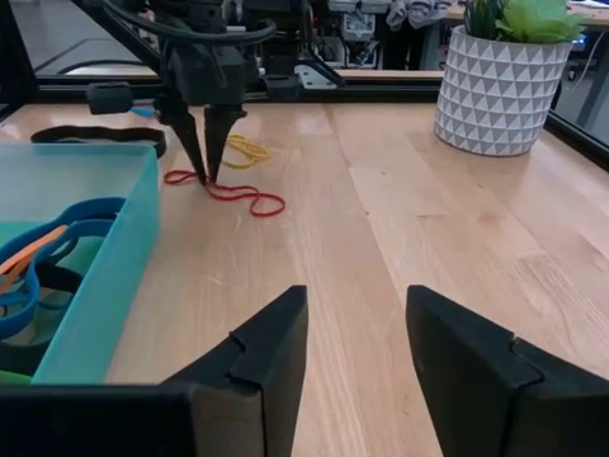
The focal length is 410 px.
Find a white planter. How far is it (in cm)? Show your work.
Pixel: (500, 76)
Opposite edges: (488, 154), (510, 43)
Apparent size = √((510 - 488)² + (154 - 43)²) = 113 px
Physical size ≈ 12.0 cm
Depth = focal length × physical size / apparent size = 410 × 12.0 / 113 = 43.5 cm
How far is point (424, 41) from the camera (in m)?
2.253
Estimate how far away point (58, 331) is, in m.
0.175
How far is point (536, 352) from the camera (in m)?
0.069
